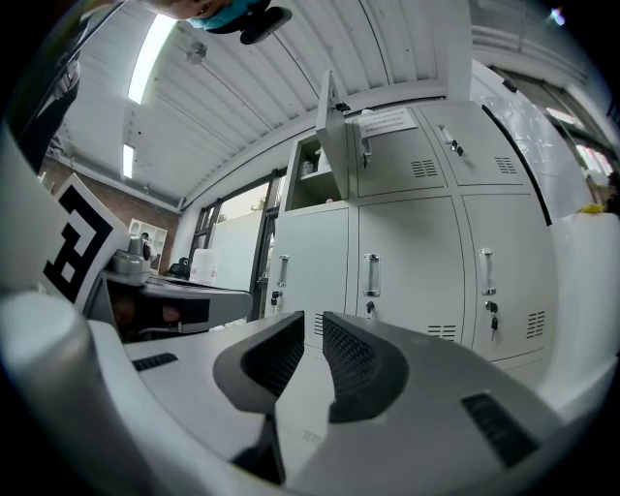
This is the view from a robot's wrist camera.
**I need to know if point (321, 132) is closer than 0.1 m to the camera.**
No.

**is point (413, 175) further away than 0.15 m from cam**
Yes.

**How far does point (387, 143) lie from the point of view of this shot?**
The photo places point (387, 143) at a depth of 0.423 m.

**How far is point (253, 295) from point (321, 132)?**
distance from point (253, 295) to point (321, 132) is roughly 1.639 m

**How far is point (280, 271) located from point (387, 143)?**
A string stretched from point (280, 271) to point (387, 143) would measure 0.587 m.

**Tell me the distance from the viewpoint to point (259, 232).**
The photo places point (259, 232) at a depth of 1.683 m.

**Point (253, 295) or point (280, 271): which one is farther away from the camera?**
Looking at point (253, 295) and point (280, 271), the one further back is point (253, 295).

**Let me know the depth of point (379, 197).**
From where the picture was taken, point (379, 197) is about 0.397 m away.

